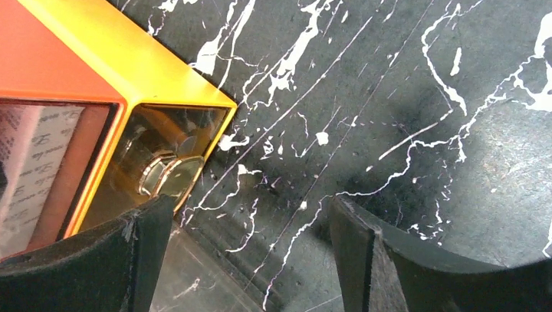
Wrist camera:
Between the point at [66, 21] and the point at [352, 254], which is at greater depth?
The point at [66, 21].
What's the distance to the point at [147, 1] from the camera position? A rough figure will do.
Approx. 8 inches.
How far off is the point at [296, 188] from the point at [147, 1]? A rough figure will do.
Approx. 6 inches.
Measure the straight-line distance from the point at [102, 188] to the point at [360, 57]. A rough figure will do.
Approx. 5 inches.
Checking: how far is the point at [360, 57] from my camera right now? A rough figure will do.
Approx. 6 inches.
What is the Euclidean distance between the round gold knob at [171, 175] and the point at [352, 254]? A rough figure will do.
Approx. 4 inches.
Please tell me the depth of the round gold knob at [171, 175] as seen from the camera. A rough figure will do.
Approx. 6 inches.
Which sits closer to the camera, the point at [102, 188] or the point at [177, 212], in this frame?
The point at [102, 188].
